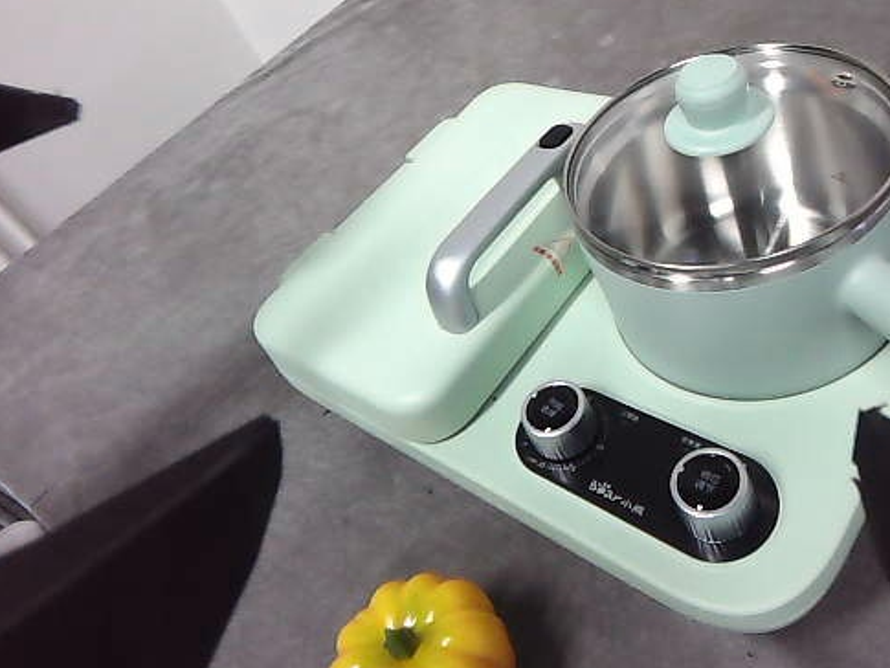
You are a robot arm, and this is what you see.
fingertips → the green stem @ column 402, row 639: 28.2 centimeters
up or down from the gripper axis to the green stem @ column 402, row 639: Down
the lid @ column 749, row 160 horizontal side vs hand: Right
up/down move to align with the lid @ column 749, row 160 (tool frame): Down by 2.9 centimeters
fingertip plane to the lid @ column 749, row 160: 25.6 centimeters
